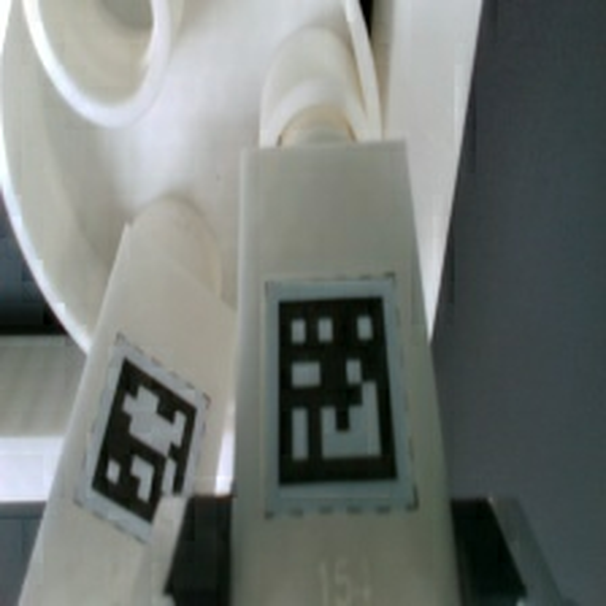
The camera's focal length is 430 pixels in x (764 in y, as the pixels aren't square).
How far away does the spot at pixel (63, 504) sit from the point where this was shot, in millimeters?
About 93 millimeters.

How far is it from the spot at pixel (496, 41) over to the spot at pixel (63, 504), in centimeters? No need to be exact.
About 14 centimeters.

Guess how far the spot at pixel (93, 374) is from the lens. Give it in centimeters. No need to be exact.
About 10 centimeters.

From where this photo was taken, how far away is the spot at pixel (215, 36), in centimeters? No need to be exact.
About 12 centimeters.

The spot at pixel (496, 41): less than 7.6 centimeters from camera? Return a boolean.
False

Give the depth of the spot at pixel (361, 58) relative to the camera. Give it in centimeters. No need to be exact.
About 11 centimeters.

